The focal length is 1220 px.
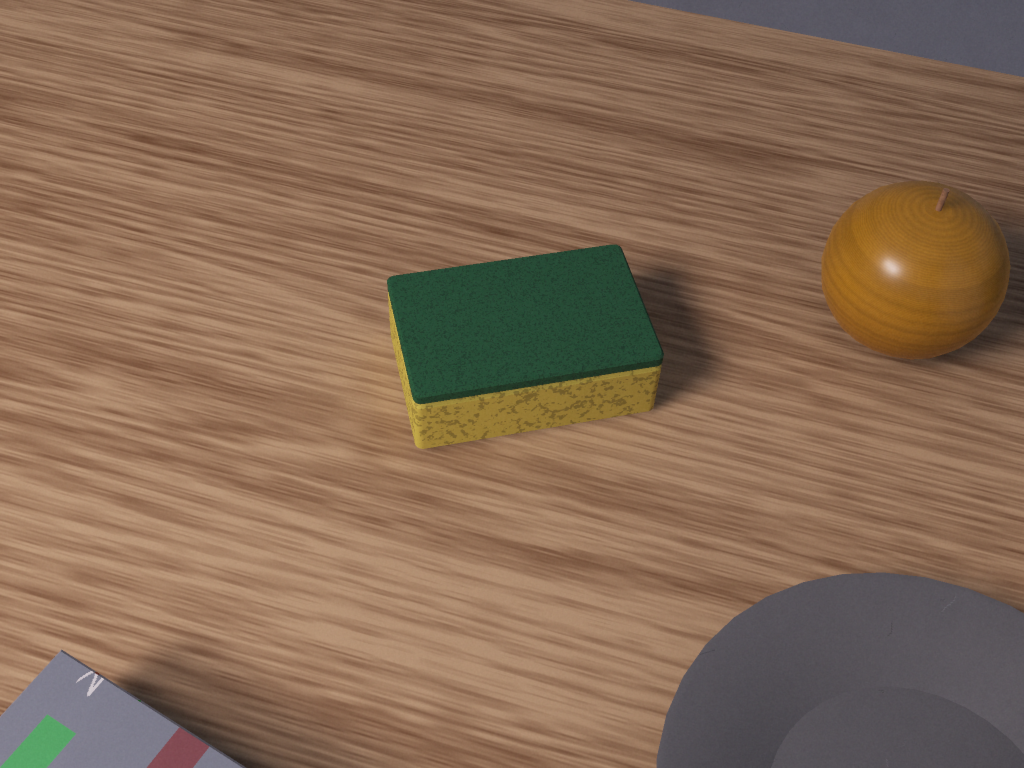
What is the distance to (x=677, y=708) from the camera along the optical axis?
403 millimetres

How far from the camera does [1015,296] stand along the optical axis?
21.67 inches

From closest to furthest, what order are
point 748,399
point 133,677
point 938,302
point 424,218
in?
point 133,677
point 938,302
point 748,399
point 424,218

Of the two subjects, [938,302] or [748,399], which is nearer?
[938,302]

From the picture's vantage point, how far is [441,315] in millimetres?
484

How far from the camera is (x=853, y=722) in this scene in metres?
0.416

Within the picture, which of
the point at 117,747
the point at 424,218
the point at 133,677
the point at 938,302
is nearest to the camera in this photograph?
the point at 117,747

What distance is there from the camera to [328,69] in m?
0.637

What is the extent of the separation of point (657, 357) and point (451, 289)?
0.287ft

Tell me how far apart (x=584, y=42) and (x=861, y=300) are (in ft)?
0.816

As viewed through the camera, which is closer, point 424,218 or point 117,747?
point 117,747

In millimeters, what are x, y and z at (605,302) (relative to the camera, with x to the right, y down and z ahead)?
(38, -33, 491)

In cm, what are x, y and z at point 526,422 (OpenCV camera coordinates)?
(0.6, 1.5, 48.7)

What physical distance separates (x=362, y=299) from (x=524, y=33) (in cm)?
21.1

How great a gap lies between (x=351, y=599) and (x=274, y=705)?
0.154ft

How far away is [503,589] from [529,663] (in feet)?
0.101

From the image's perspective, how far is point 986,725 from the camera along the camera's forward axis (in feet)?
1.368

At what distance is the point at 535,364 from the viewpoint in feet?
1.541

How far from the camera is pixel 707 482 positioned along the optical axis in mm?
481

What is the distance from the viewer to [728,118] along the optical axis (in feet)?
2.043

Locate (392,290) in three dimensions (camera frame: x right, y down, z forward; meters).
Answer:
(-0.048, -0.038, 0.491)

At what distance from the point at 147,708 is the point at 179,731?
1.3 centimetres
